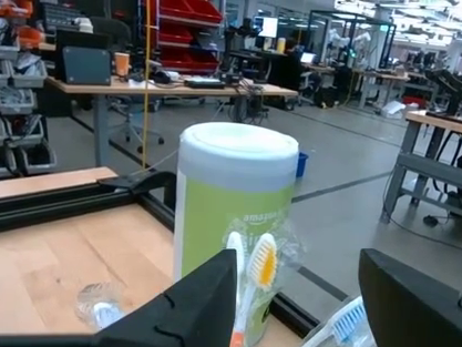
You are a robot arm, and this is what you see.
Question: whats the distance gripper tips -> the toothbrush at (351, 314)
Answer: 120 millimetres from the fingertips.

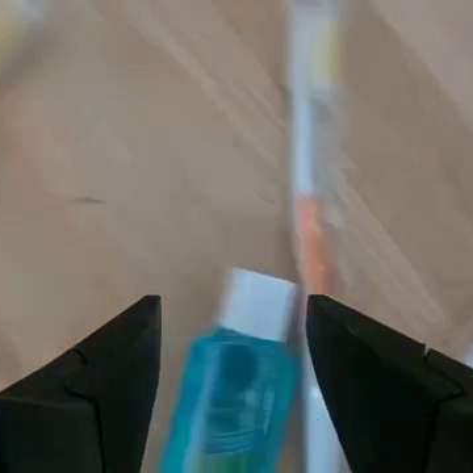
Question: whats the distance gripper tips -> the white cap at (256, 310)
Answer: 26 millimetres from the fingertips.

